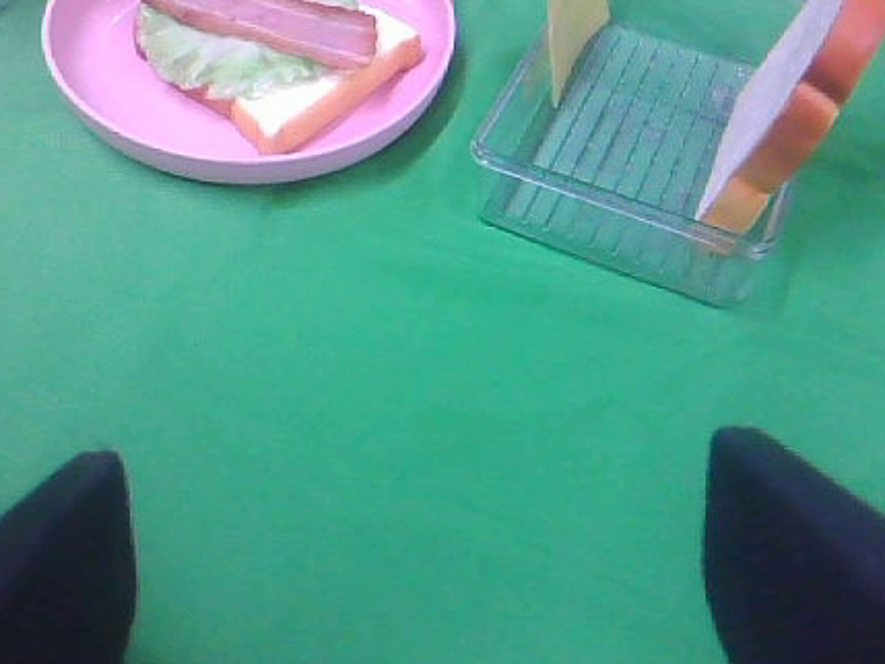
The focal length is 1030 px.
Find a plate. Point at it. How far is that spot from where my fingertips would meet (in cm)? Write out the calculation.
Where the fingertips would meet: at (407, 510), depth: about 12.0 cm
Plate: at (141, 114), depth: about 50.5 cm
Ahead = object depth - fingertip depth = 50.5 - 12.0 = 38.5 cm
Right of the fingertips: about -12.9 cm
Down from the fingertips: about -9.4 cm
Straight-line distance = sqrt(ahead^2 + right^2 + down^2) = sqrt(38.5^2 + (-12.9)^2 + (-9.4)^2) = 41.7 cm
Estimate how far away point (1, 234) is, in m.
0.459
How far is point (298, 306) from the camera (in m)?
0.440
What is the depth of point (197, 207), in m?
0.475
